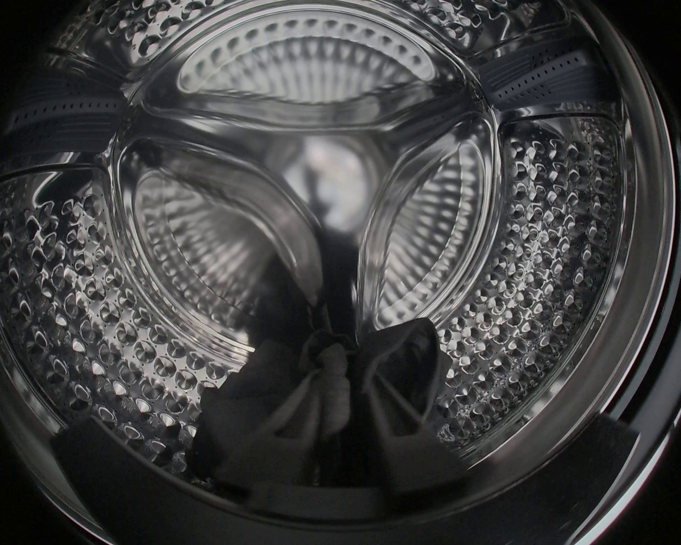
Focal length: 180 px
Tell me if the point at (x=263, y=110) is beyond 25 centimetres from the camera. Reply YES or NO.
NO
which is nearer, the point at (x=409, y=301) or the point at (x=376, y=104)
the point at (x=376, y=104)
In the actual world, the point at (x=409, y=301) is how far from the point at (x=263, y=110), in centimeters? A rough figure will do. Write numbers in words.
twenty-seven centimetres
